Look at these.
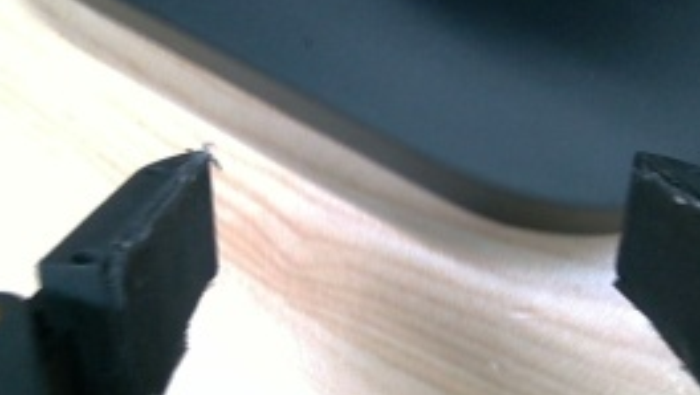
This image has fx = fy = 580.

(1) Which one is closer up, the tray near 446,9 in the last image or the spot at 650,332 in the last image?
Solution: The spot at 650,332 in the last image.
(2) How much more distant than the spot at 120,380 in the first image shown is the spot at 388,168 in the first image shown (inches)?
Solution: 3.9 in.
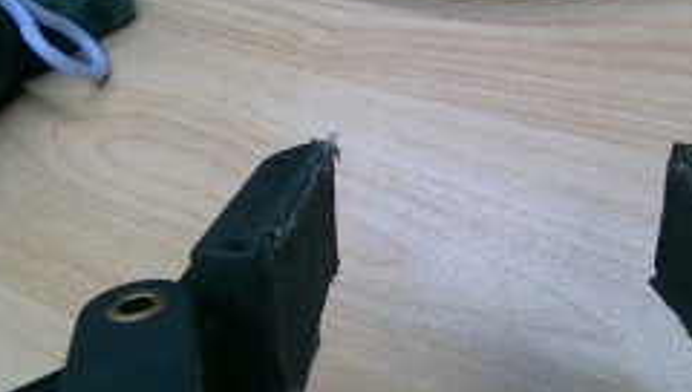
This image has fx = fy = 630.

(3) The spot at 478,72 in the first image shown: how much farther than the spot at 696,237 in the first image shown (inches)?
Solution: 3.8 in.
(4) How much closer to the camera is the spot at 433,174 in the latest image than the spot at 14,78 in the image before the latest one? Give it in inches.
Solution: 1.5 in.
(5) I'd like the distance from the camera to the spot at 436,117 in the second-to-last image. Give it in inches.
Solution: 6.8 in.
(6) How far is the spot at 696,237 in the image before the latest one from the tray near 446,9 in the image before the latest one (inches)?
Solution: 4.9 in.
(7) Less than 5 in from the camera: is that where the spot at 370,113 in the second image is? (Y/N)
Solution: N.
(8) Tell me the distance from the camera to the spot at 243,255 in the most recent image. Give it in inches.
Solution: 2.8 in.
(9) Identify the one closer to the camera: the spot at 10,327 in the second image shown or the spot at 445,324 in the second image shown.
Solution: The spot at 445,324 in the second image shown.
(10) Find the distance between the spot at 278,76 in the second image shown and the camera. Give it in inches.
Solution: 7.7 in.
